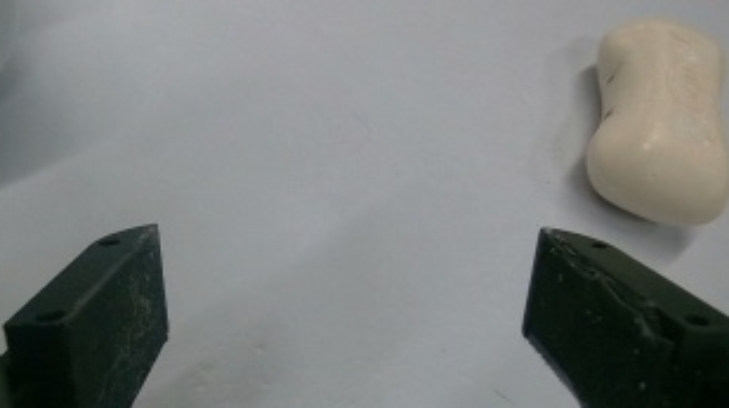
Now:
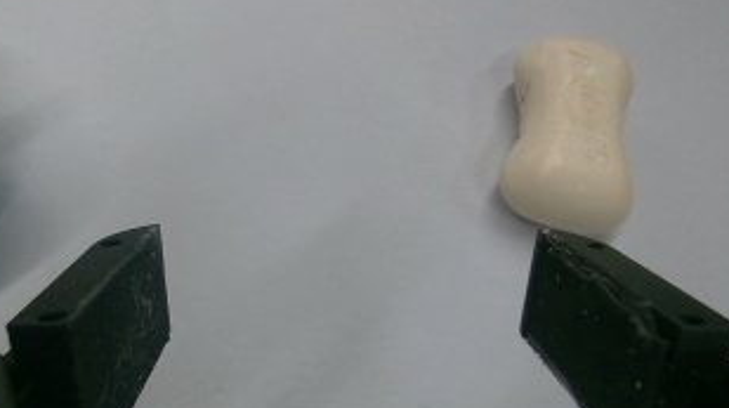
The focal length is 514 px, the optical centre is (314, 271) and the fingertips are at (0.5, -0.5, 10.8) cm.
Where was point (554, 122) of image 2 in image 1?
[656, 100]
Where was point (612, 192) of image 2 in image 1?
[717, 178]
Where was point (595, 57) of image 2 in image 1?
[695, 44]
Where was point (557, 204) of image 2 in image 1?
[655, 186]
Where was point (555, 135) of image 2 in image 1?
[658, 113]
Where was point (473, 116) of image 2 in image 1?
[550, 92]
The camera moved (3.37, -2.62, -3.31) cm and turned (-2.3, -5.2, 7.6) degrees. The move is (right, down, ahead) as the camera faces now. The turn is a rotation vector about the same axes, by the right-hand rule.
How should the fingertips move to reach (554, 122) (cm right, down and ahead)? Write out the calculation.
Match in image 1: (656, 100)
Lens distortion: small
Without the rotation = (656, 100) rotated by (2.3, 5.2, -7.6) degrees = (704, 13)
Shift in x = 704 − 554 = 150 px
Pixels from centre = 704 − 314 = 390 px
Depth = (focal length × move right − pixels from centre × move ahead) ÷ shift = (514 × 3.37 − 390 × (-3.31)) ÷ 150 = (1732.18 − (-1290.9)) ÷ 150 = 3023.08 ÷ 150 = 20.2 cm
Right of the camera = (x − centre x) × depth ÷ focal length = (554 − 314) × 20.2 ÷ 514 = 9.4 cm
Down from the camera = (y − centre y) × depth ÷ focal length = (122 − 271) × 20.2 ÷ 514 = -5.9 cm
Offset = (right, down, depth) − fingertips = (9.4, -5.9, 20.2) − (0.5, -0.5, 10.8) = (8.9, -5.4, 9.4) cm
Between the fingers? no
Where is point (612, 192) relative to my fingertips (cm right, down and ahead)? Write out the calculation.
Match in image 1: (717, 178)
Lens distortion: small
Without the rotation = (717, 178) rotated by (2.3, 5.2, -7.6) degrees = (784, 87)
Shift in x = 784 − 612 = 172 px
Pixels from centre = 784 − 314 = 470 px
Depth = (focal length × move right − pixels from centre × move ahead) ÷ shift = (514 × 3.37 − 470 × (-3.31)) ÷ 172 = (1732.18 − (-1555.7)) ÷ 172 = 3287.88 ÷ 172 = 19.1 cm
Right of the camera = (x − centre x) × depth ÷ focal length = (612 − 314) × 19.1 ÷ 514 = 11.1 cm
Down from the camera = (y − centre y) × depth ÷ focal length = (192 − 271) × 19.1 ÷ 514 = -2.9 cm
Offset = (right, down, depth) − fingertips = (11.1, -2.9, 19.1) − (0.5, -0.5, 10.8) = (10.6, -2.4, 8.3) cm
Between the fingers? no
